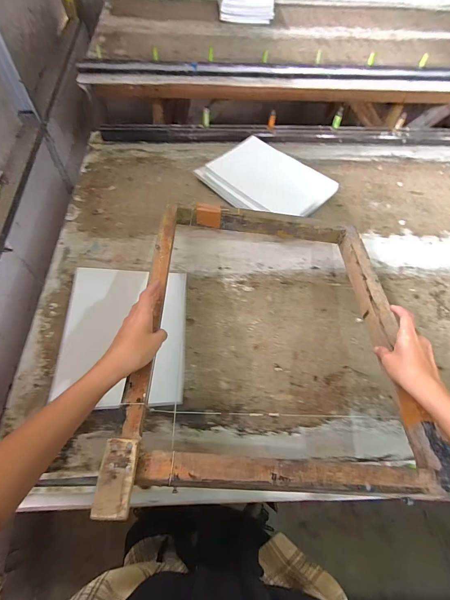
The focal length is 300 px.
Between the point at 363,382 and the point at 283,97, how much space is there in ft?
3.72

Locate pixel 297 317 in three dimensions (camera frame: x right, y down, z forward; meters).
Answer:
(0.144, 0.038, 0.611)

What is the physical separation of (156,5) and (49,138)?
2.564 feet

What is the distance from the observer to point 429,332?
2.027 feet

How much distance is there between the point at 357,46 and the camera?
1.31 m

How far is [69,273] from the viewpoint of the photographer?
625 millimetres

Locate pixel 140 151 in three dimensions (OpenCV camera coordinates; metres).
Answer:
(-0.243, -0.420, 0.875)

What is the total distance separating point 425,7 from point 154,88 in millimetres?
1547

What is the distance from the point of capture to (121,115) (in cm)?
212.1

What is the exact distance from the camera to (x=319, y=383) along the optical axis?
0.54 meters

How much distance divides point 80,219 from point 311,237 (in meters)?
0.54

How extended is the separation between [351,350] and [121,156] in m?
0.78

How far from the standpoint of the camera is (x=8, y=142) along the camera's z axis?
3.642 ft

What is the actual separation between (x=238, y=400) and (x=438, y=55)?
173.2cm

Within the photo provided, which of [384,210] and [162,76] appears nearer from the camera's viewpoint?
[384,210]

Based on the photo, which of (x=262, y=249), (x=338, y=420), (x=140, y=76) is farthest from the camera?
(x=140, y=76)

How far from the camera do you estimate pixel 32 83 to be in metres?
1.25

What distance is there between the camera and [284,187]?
75.4cm

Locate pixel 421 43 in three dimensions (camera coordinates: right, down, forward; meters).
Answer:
(0.833, -1.089, 1.377)

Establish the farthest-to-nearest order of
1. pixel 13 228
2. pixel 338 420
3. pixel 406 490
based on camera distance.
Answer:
pixel 13 228 > pixel 338 420 > pixel 406 490

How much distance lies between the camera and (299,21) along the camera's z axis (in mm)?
1447

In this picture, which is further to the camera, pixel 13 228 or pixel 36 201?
pixel 36 201

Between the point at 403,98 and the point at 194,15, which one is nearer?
the point at 403,98
